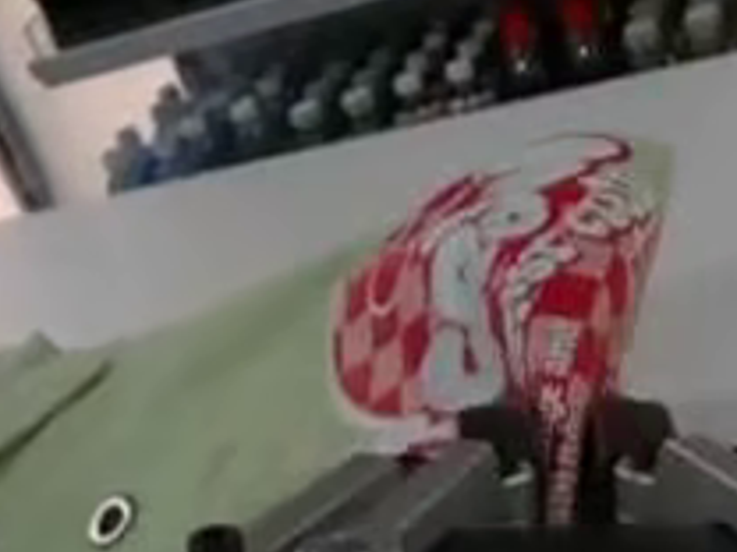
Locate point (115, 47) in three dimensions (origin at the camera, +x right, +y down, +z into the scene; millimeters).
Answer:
(-302, -279, 1460)

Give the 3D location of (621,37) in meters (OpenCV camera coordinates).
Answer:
(0.285, -0.269, 1.284)

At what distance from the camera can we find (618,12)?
4.359ft

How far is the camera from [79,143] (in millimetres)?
2392

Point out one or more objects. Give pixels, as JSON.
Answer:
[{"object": "printed fabric", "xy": [504, 291]}]

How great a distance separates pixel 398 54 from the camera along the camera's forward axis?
1.51 metres

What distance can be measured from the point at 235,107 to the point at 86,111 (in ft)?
3.12

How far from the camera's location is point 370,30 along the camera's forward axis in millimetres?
1601

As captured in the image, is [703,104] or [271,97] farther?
[271,97]

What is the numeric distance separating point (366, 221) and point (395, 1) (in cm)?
109.5

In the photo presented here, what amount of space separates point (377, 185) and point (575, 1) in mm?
798

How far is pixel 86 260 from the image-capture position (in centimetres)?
60.9

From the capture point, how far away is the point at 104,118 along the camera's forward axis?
2323 millimetres

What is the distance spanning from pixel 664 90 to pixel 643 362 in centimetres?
20.0

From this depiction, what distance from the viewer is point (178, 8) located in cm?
142.2

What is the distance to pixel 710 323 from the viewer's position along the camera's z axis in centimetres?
35.7
